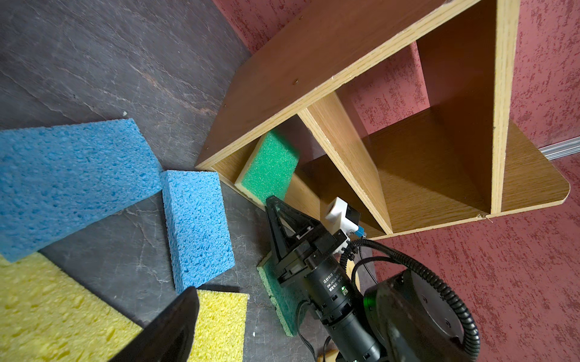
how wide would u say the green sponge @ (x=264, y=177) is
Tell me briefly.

I'd put it at 7.4 centimeters.

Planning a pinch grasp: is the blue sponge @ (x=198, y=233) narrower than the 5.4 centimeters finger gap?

No.

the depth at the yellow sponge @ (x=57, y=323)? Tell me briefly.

Looks like 13.8 centimeters.

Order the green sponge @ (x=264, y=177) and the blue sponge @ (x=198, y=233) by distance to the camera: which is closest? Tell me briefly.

It's the blue sponge.

